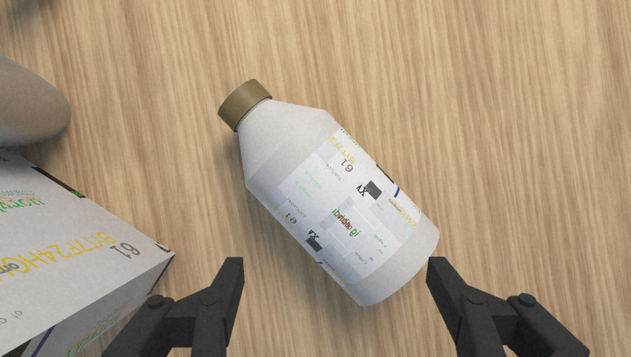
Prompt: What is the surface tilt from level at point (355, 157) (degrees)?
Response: 47 deg.

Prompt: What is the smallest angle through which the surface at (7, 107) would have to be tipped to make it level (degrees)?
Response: 89 deg.

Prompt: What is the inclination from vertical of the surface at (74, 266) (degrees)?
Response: 0 deg.

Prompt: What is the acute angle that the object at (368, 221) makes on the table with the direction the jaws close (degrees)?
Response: 46 deg.

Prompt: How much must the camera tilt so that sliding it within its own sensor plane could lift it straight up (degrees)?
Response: 89 deg.

